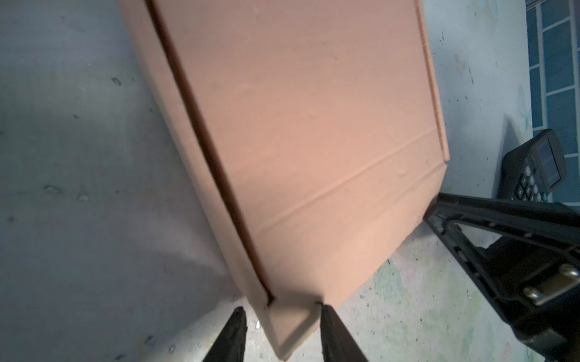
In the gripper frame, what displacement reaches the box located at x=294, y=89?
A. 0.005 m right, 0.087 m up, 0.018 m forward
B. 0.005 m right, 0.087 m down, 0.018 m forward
A

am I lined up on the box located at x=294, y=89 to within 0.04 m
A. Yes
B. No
B

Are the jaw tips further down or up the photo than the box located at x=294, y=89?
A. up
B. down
B

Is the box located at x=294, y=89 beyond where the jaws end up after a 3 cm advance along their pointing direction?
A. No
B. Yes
A

